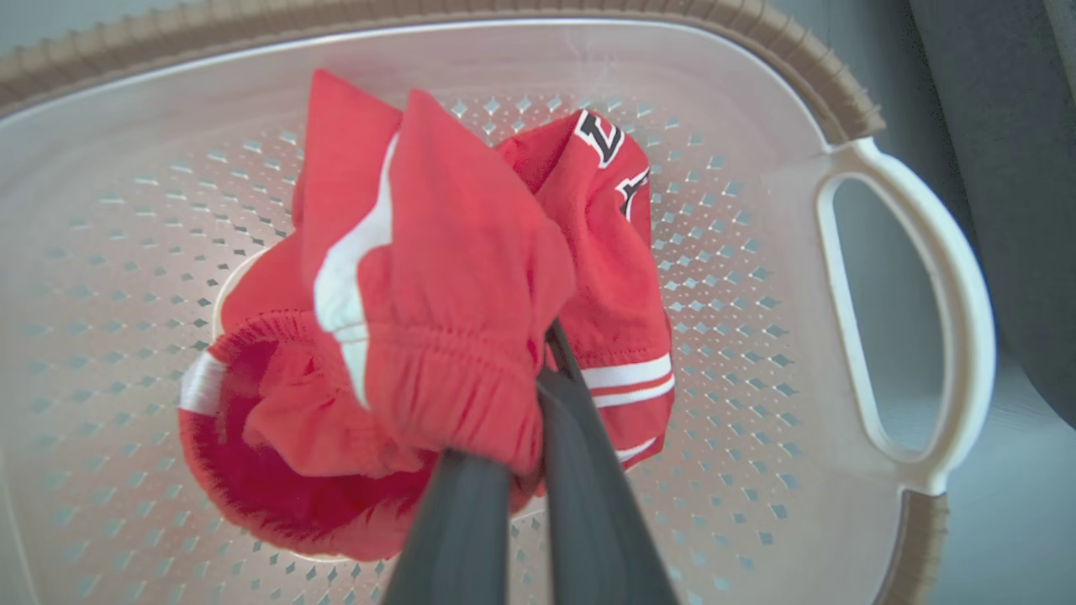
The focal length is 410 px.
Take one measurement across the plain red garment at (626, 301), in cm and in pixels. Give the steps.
True span ≈ 12.5 cm
Endpoints: (560, 119), (668, 418)
Span in pixels = √((668 − 560)² + (418 − 119)²) = 318 px
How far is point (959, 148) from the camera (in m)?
0.279
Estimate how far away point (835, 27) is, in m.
0.309
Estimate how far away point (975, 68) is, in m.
0.243
